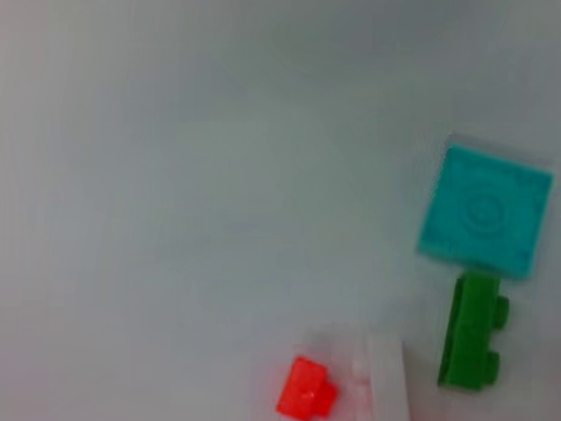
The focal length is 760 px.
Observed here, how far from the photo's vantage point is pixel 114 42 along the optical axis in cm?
25.2

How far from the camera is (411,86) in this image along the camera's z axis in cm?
24.2

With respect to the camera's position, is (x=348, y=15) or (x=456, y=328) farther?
(x=348, y=15)

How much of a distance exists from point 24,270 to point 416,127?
0.127m

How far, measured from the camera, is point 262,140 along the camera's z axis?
0.785 ft

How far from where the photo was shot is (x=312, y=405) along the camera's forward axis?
0.206 meters

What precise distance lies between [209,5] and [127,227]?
7.9cm

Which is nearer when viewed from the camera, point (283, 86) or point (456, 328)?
point (456, 328)

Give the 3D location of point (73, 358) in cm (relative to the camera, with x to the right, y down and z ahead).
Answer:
(-5.9, 4.3, 22.4)

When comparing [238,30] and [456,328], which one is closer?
[456,328]

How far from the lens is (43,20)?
256 mm

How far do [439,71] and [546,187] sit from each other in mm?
51

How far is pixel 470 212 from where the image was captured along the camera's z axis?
0.220 meters

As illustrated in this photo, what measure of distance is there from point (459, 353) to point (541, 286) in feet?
0.121

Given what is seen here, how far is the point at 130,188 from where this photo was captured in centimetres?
23.7

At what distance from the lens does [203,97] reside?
0.244 m

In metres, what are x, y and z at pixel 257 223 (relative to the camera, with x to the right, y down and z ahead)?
(-0.007, 0.004, 0.232)

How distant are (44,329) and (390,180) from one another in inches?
4.39

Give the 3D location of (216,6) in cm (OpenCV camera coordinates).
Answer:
(-2.1, -6.8, 25.3)

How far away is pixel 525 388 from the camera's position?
215 mm

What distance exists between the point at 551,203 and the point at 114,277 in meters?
0.133
